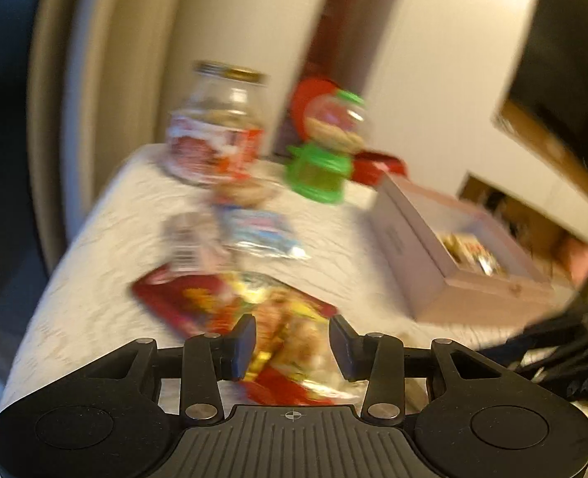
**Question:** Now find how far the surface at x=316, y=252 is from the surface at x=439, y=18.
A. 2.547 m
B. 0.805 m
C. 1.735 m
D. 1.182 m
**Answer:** B. 0.805 m

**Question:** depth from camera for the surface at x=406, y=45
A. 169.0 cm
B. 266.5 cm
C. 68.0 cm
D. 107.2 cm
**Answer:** C. 68.0 cm

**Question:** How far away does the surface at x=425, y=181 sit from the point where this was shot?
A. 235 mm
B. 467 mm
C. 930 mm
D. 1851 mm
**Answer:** C. 930 mm

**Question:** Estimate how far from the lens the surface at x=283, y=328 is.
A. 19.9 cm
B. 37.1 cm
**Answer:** A. 19.9 cm

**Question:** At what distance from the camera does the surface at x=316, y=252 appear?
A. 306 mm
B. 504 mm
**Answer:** A. 306 mm

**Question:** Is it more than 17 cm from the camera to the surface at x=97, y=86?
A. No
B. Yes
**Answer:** B. Yes

